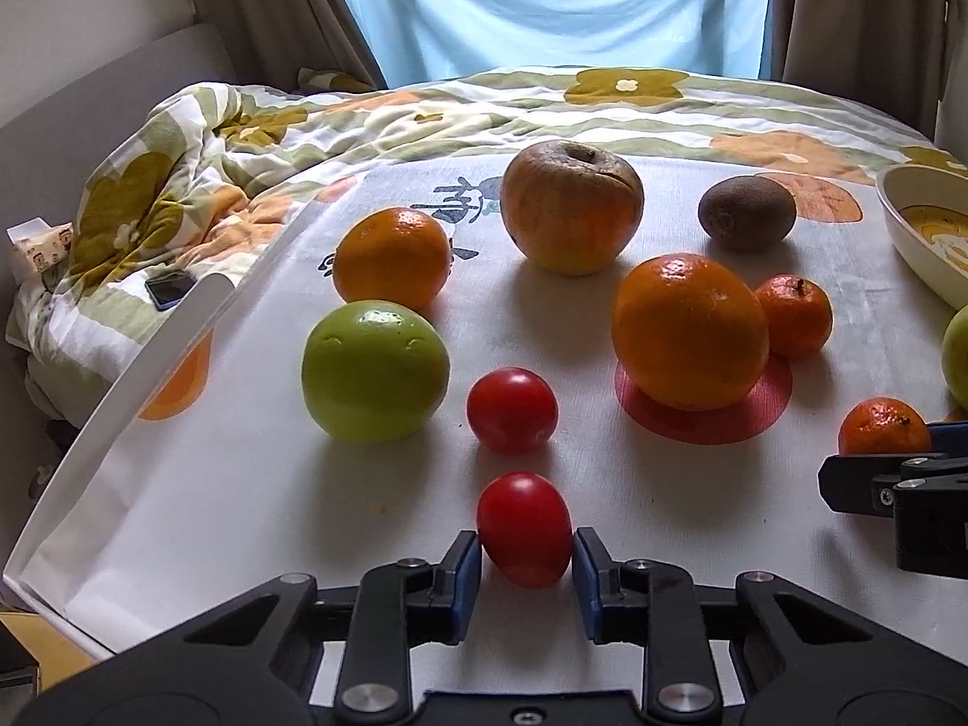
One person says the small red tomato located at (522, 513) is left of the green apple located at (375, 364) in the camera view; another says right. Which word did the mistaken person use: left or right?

Left.

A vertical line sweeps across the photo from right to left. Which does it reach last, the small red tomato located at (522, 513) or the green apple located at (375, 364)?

The green apple.

